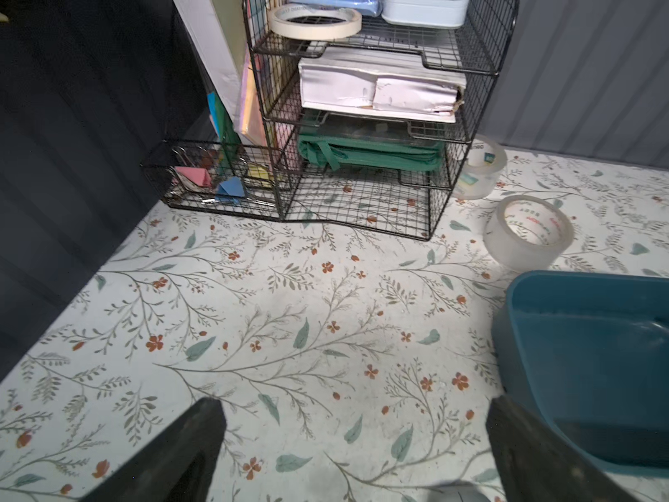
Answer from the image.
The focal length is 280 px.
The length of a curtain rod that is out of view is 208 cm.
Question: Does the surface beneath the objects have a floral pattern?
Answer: Yes, it does.

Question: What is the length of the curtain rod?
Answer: 208 cm.

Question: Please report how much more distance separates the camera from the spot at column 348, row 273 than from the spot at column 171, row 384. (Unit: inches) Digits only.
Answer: 2.8

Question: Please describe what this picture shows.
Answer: The picture shows a floral-patterned surface holding a black wire rack of supplies, two rolls of clear tape and a teal bin, with two dark gripper fingers at the bottom edge.

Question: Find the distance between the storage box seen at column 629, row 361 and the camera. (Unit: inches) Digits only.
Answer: 11.2

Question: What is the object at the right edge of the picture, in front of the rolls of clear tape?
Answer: It is an empty teal bin.

